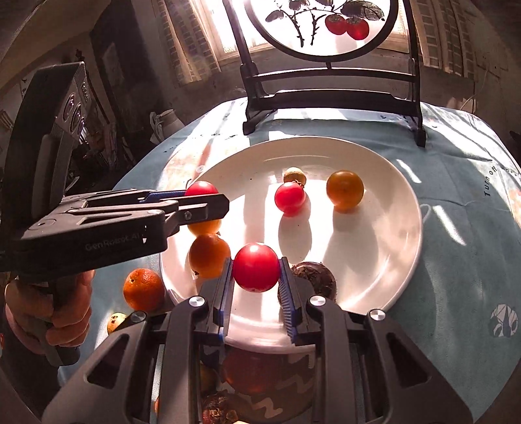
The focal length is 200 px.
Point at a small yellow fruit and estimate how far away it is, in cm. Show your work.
Location: (292, 174)
Opposite edges: (283, 173), (305, 177)
Size in the image = √((305 - 283)² + (177 - 173)²) = 22 px
Physical size ≈ 2.5 cm
Depth = focal length × physical size / size in the image = 200 × 2.5 / 22 = 22.7 cm
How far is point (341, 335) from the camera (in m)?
0.06
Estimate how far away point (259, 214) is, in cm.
21.8
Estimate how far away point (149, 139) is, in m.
1.39
